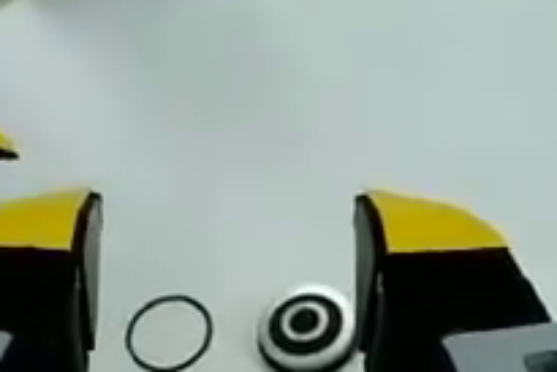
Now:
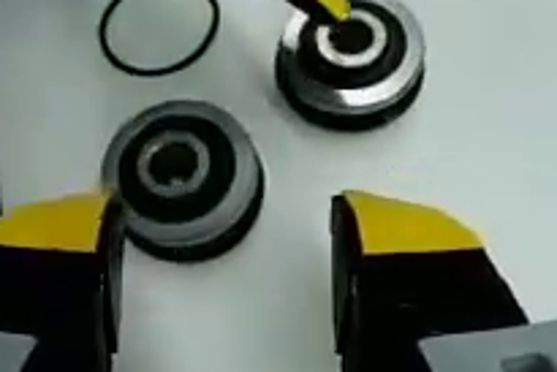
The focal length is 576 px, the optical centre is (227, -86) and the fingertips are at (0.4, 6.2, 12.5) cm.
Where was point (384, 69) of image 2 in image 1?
[332, 335]
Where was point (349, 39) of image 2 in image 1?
[302, 323]
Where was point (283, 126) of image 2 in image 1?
out of view
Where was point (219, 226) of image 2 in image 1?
out of view
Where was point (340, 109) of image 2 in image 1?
[312, 364]
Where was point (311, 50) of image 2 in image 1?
[279, 332]
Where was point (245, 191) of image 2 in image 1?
out of view
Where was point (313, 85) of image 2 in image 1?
[288, 355]
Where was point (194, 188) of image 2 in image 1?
out of view
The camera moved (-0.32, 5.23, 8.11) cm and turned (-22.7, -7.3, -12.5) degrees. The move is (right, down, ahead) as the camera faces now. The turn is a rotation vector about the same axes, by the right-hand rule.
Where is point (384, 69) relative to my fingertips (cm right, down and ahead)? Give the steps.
Match in image 1: (332, 335)
Lens distortion: too large to triangulate
Depth: about 15.1 cm
Right of the camera: about 4.3 cm
Down from the camera: about 4.3 cm
Offset = (right, down, depth) - fingertips = (4.3, 4.3, 15.1) - (0.4, 6.2, 12.5) = (3.9, -1.9, 2.6) cm
Between the fingers? no
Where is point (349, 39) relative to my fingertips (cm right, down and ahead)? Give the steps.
Match in image 1: (302, 323)
Lens distortion: too large to triangulate
Depth: about 15.9 cm
Right of the camera: about 3.5 cm
Down from the camera: about 3.6 cm
Offset = (right, down, depth) - fingertips = (3.5, 3.6, 15.9) - (0.4, 6.2, 12.5) = (3.1, -2.6, 3.4) cm
Between the fingers? no
